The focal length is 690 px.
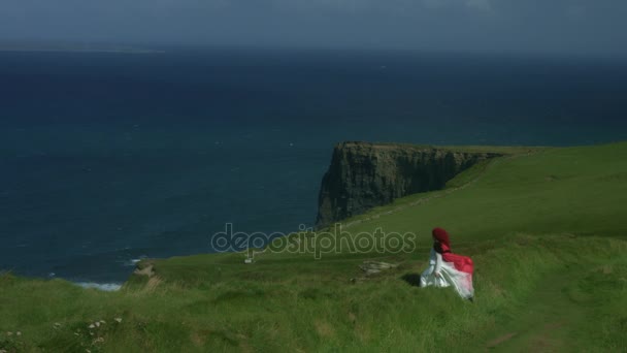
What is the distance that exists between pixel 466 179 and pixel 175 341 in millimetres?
40673

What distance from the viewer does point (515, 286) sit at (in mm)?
14938

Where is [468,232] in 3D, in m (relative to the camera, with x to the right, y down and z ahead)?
(6.34, 2.30, 28.08)

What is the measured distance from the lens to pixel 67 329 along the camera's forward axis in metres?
9.73

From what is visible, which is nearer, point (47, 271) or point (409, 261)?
point (409, 261)

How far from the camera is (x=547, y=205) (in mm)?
31406

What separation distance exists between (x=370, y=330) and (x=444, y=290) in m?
2.33

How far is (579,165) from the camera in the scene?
151 ft

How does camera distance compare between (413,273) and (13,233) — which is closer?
(413,273)

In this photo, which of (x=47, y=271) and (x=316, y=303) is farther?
(x=47, y=271)

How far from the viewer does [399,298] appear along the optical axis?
12.5 metres

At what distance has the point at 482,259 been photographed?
16203 mm

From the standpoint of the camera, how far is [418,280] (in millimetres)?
14523

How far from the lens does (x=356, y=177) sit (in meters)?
77.9

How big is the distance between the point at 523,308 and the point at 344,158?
64.8 meters

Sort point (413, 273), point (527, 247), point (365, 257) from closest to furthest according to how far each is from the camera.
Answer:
point (413, 273) < point (527, 247) < point (365, 257)

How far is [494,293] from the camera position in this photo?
1388 cm

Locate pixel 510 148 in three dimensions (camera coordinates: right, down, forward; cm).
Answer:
(1835, -264, 6384)

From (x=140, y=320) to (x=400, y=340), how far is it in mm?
4142

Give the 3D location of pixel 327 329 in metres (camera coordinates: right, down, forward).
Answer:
(0.23, 2.48, 11.12)

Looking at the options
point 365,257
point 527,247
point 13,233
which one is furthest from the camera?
point 13,233

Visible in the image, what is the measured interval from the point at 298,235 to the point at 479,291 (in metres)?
22.2

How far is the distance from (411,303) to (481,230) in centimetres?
1665
